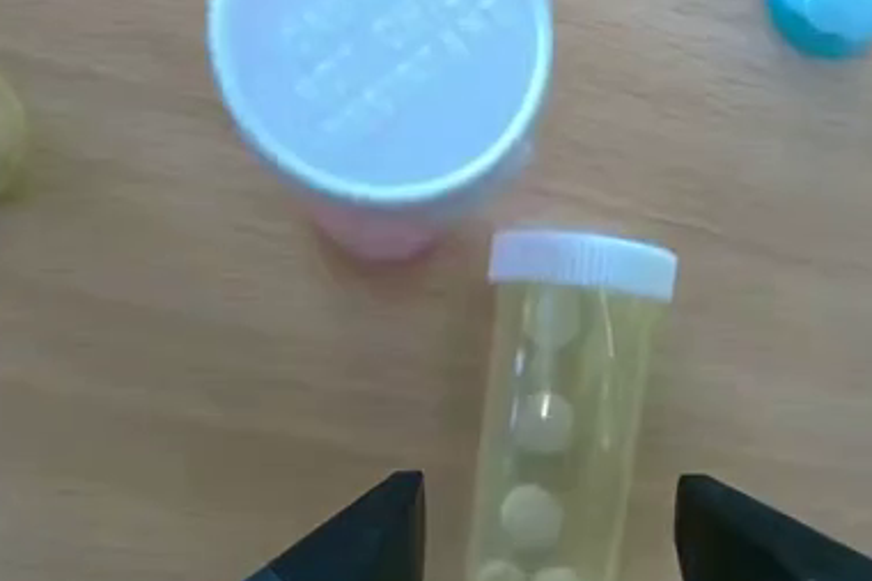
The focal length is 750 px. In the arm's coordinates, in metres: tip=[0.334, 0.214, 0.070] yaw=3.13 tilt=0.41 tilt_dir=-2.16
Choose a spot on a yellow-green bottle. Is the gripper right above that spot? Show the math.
Yellow-green bottle: pixel (554, 471)
Where the gripper would land: (546, 500)
Offset right in the picture ≈ 0.001 m
Offset up in the picture ≈ 0.004 m
Picture right, in the arm's axes = (cos(yaw), sin(yaw)) = (cos(3.13), sin(3.13)) = (-1.000, 0.012)
Picture up, in the arm's axes = (-sin(yaw), cos(yaw)) = (-0.012, -1.000)
Move = offset right * picture right + offset up * picture up = 0.001 * (-1.000, 0.012) + 0.004 * (-0.012, -1.000) = (-0.001, -0.004) m
New position = tip + move = (0.334, 0.214) + (-0.001, -0.004) = (0.333, 0.210) m
Length of the move = sqrt((-0.001)^2 + (-0.004)^2) = 0.004 m
Lined up (within 0.02 m)? 0.004 < 0.02, so yes
